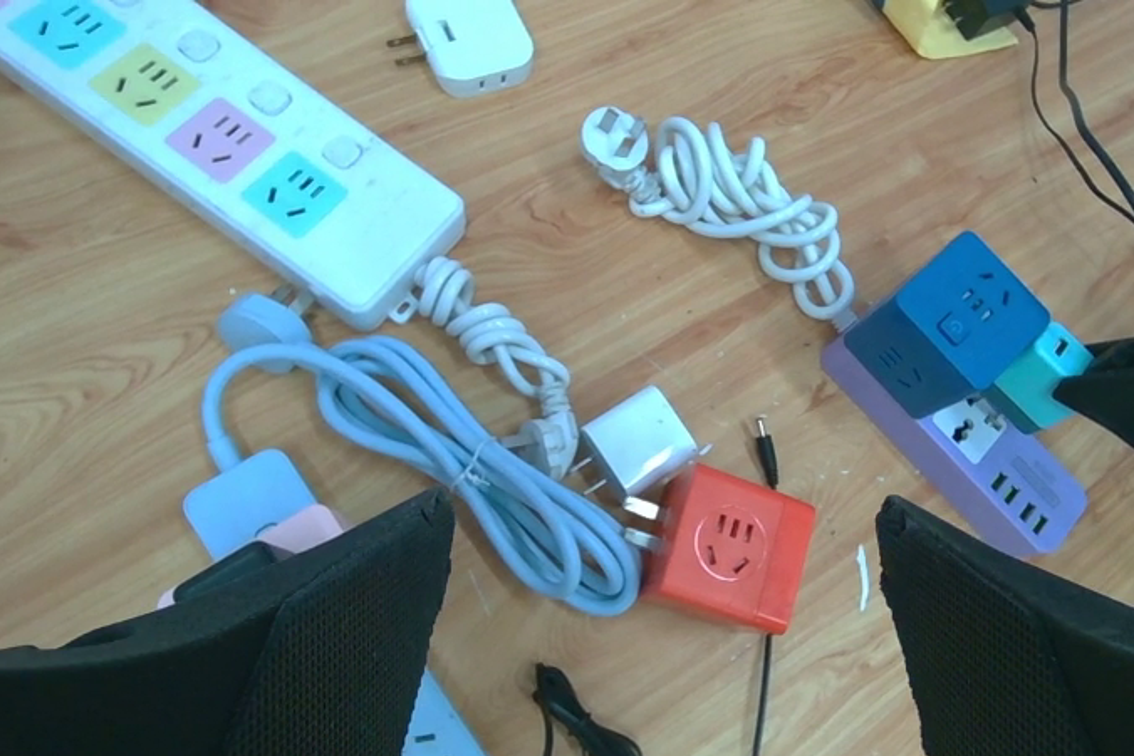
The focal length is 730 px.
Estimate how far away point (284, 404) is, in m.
0.34
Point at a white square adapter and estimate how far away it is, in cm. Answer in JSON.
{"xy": [460, 41], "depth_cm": 39.1}
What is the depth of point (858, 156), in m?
0.46
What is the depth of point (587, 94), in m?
0.42
